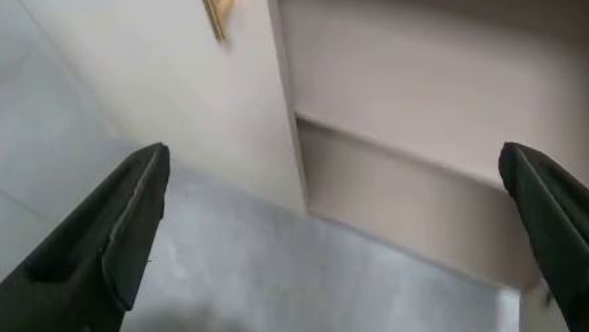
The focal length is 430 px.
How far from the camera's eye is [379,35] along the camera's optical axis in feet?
1.900

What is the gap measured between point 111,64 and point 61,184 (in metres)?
0.289

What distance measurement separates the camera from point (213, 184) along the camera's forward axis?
946 millimetres

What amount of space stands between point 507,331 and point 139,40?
0.757m

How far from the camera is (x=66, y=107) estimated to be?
76.3 cm

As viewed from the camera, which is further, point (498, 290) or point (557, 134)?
point (498, 290)

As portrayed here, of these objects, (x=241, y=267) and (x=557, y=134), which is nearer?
(x=557, y=134)

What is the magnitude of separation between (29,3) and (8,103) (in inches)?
6.19

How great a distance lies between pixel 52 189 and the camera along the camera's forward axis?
805 millimetres

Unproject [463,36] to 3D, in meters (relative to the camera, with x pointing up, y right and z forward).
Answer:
(0.170, 0.222, 0.564)

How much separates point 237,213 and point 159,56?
1.373 ft

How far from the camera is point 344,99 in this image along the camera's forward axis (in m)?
0.551

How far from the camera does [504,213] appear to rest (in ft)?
2.385

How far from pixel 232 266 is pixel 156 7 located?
53.7 centimetres

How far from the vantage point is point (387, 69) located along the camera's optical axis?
1.824 ft

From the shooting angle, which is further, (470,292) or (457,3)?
(470,292)

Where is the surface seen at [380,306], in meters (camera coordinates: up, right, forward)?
(-0.259, 0.159, 0.802)

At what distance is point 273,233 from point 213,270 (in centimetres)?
13.8

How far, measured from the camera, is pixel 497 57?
54.4cm

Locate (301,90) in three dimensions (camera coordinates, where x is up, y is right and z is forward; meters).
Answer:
(0.100, 0.009, 0.573)

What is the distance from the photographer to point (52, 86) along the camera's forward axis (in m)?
0.724
